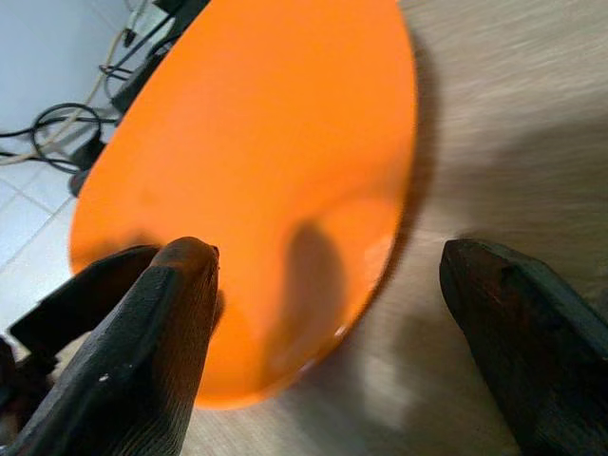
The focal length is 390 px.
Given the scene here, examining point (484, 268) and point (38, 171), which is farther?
point (38, 171)

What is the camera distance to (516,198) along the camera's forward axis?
10.4 cm

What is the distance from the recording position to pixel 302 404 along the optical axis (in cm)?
10.7

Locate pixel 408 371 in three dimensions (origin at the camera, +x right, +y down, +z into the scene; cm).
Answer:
(2.6, 3.8, 9.5)

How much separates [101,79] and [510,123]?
2.015ft

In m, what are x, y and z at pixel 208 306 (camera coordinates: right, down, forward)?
(-0.023, 0.020, 0.090)

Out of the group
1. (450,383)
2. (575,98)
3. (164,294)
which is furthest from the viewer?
(575,98)

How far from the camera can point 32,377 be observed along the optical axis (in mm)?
152

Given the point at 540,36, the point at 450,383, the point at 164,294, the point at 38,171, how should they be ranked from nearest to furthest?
the point at 164,294 → the point at 450,383 → the point at 540,36 → the point at 38,171

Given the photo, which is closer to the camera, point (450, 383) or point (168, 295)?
point (168, 295)

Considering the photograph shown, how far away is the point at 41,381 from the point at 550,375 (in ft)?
0.599

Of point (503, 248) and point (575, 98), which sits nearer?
point (503, 248)

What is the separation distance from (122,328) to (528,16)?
183mm

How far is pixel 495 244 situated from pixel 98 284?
0.181 m

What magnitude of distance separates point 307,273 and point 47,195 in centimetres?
62.2

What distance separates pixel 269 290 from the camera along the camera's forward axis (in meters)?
0.136

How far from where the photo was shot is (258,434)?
0.357 ft

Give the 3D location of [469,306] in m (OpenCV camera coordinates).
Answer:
(0.038, 0.020, 0.087)

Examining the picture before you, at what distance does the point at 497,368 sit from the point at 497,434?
1.3 cm

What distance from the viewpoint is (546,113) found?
11.6 cm

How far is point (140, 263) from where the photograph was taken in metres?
0.205

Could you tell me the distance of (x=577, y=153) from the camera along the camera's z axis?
0.101 metres

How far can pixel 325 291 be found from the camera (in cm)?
11.8
